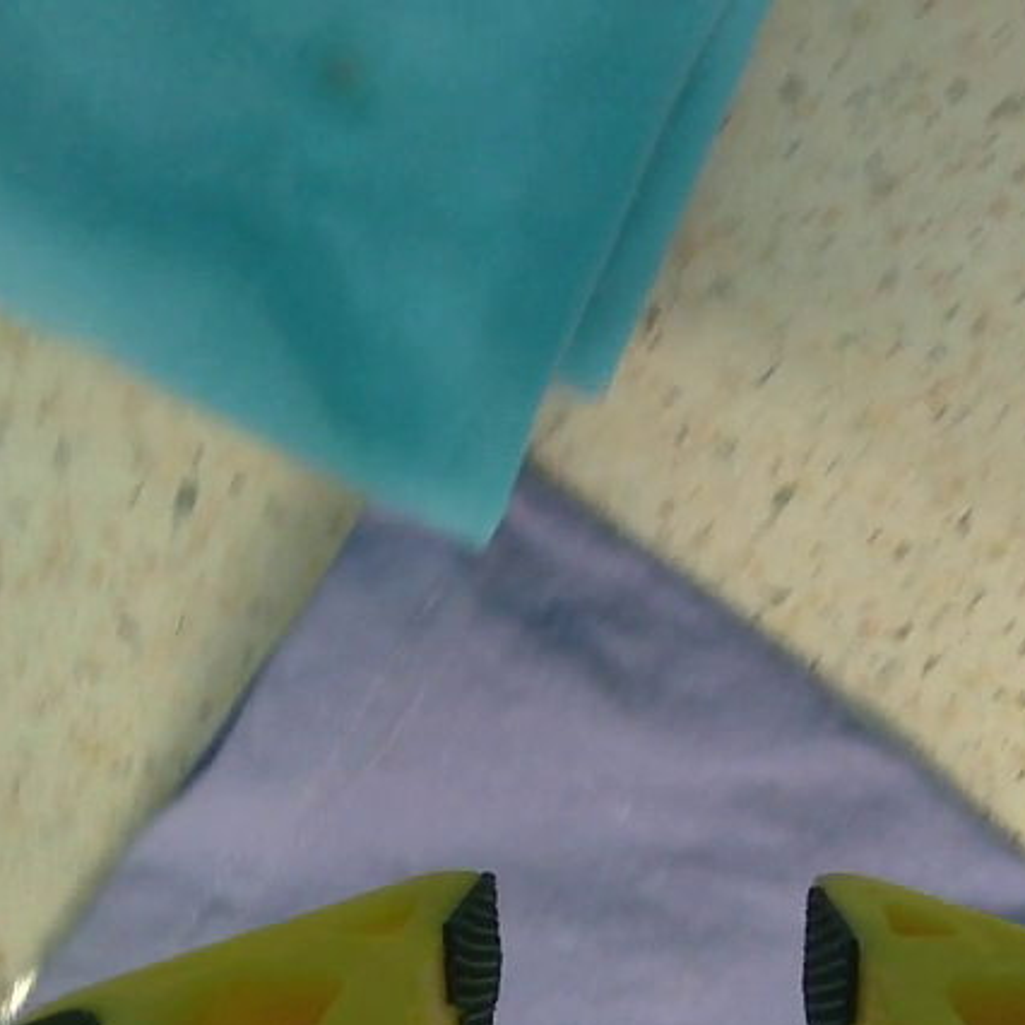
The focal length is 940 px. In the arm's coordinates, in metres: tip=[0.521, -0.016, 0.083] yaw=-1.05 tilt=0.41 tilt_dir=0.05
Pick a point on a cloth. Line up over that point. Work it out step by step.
Cloth: pixel (359, 222)
Where the gripper would land: (573, 736)
Error right in the image ≈ -0.031 m
Error up in the image ≈ 0.077 m
Image right, in the arm's axes = (cos(yaw), sin(yaw)) = (cos(-1.05), sin(-1.05)) = (0.498, -0.867)
Image up, in the arm's axes = (-sin(yaw), cos(yaw)) = (0.867, 0.498)
Move = error right × image right + error up × image up = -0.031 × (0.498, -0.867) + 0.077 × (0.867, 0.498) = (0.051, 0.065) m
Goal = tip + move = (0.521, -0.016) + (0.051, 0.065) = (0.572, 0.049) m
Length of the move = √(0.051² + 0.065²) = 0.083 m
Lined up to begin with (within 0.02 m)? 0.083 ≥ 0.02, so no
